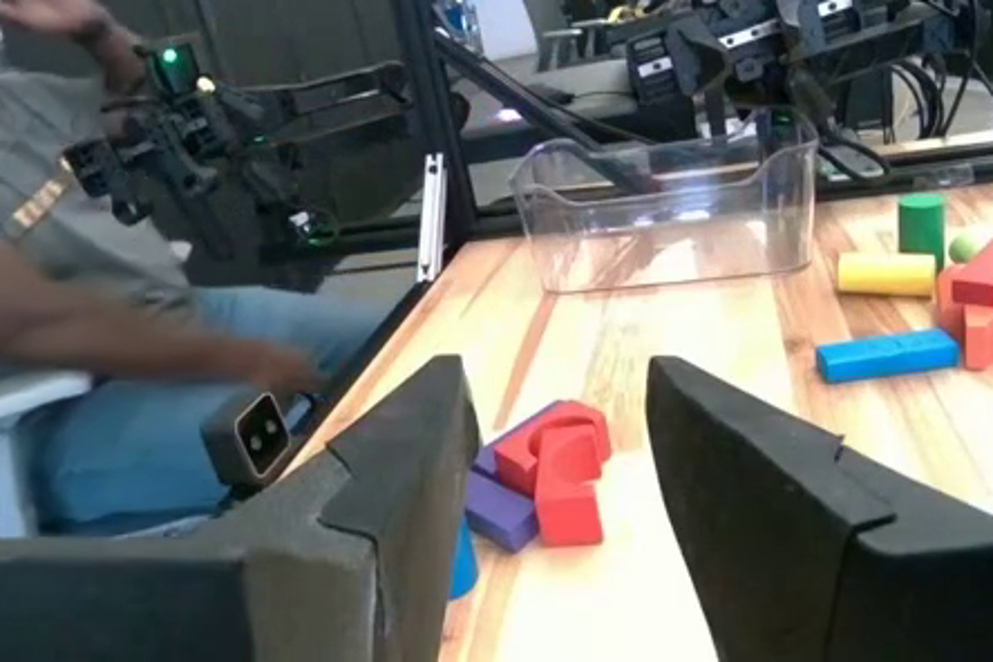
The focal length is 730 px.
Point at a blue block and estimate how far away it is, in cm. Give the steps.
Pixel: (911, 352)
Edge pixels: (819, 365), (957, 346)
Size in the image = √((957 - 819)² + (365 - 346)²) = 139 px
Actual size ≈ 7.8 cm
Distance from the camera = focal length · actual size / size in the image = 730 · 7.8 / 139 = 41.0 cm
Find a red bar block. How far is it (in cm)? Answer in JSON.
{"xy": [566, 506], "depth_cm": 35.4}
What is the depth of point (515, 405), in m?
0.494
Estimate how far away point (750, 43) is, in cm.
58.3
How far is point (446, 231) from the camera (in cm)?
83.0
